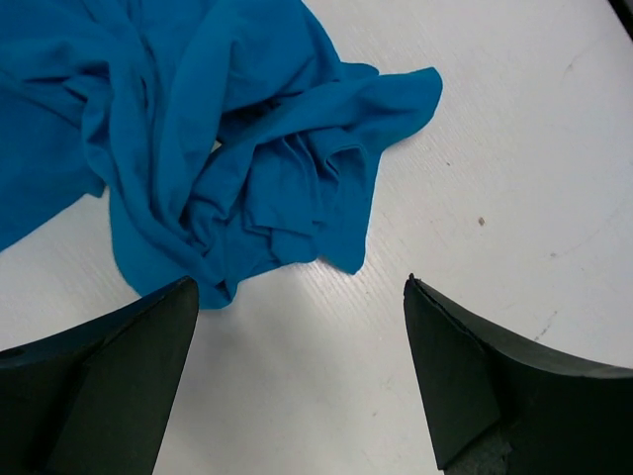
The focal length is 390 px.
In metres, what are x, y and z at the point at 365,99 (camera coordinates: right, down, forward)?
(0.032, -0.095, 0.255)

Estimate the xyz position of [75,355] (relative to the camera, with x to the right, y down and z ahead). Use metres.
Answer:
(-0.046, 0.022, 0.073)

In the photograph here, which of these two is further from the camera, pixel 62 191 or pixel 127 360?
pixel 62 191

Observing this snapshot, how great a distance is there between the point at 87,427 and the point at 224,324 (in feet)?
0.708

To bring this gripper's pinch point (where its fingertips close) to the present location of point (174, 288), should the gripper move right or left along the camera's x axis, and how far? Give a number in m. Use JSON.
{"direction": "left", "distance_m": 0.040}

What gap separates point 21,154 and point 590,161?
439 mm

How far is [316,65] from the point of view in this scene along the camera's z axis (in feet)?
0.866

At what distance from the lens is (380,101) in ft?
0.850

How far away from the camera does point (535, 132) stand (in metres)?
0.330

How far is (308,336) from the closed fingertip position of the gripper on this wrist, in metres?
0.161

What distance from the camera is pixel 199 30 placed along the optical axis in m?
0.212

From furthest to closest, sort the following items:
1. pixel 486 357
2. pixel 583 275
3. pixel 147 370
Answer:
1. pixel 583 275
2. pixel 147 370
3. pixel 486 357

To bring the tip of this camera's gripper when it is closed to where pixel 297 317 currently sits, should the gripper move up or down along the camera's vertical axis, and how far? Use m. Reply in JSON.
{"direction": "down", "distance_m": 0.040}

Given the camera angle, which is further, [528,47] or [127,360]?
[528,47]

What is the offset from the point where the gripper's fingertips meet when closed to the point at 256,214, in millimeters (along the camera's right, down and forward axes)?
(-33, -35, 103)

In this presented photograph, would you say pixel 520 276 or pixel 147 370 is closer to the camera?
pixel 147 370

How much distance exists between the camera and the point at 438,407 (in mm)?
107

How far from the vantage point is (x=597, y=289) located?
339 mm

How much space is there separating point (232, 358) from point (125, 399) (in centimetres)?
20.6

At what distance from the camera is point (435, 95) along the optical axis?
0.276 metres

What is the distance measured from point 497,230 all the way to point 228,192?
223 millimetres

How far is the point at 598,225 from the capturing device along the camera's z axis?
33.9cm

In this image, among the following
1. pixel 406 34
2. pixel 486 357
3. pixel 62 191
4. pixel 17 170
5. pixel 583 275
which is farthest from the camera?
pixel 583 275

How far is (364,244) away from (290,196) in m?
0.073

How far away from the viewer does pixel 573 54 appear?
13.21 inches

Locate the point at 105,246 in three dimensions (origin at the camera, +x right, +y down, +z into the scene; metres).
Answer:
(-0.153, 0.003, 0.278)
